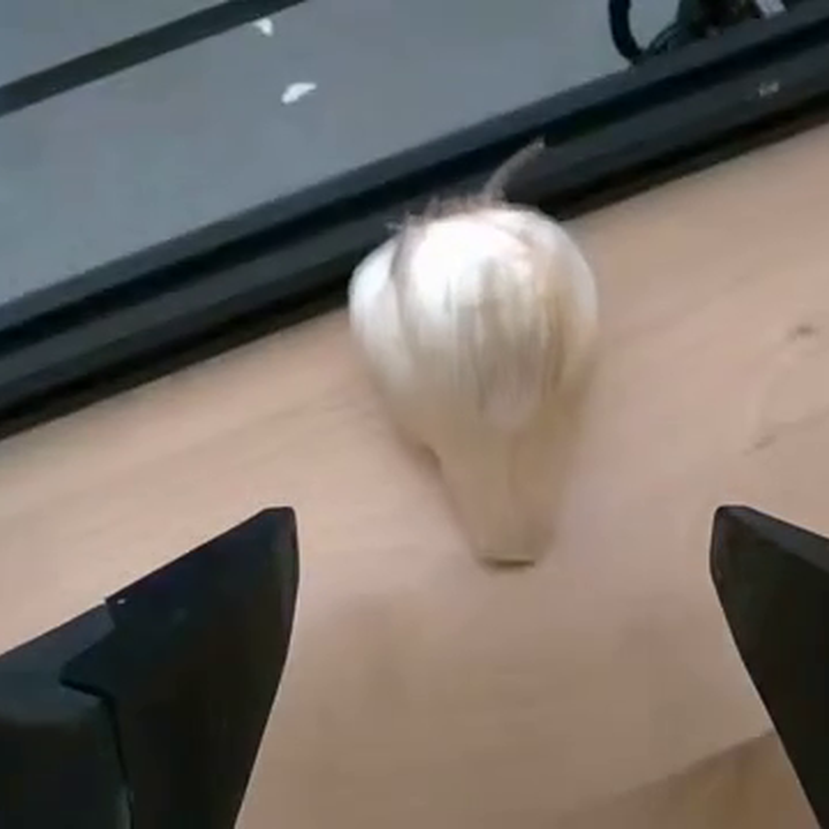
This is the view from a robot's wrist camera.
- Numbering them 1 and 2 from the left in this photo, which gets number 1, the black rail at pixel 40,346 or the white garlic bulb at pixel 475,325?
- the black rail
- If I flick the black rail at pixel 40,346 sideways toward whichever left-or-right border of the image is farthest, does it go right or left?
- right
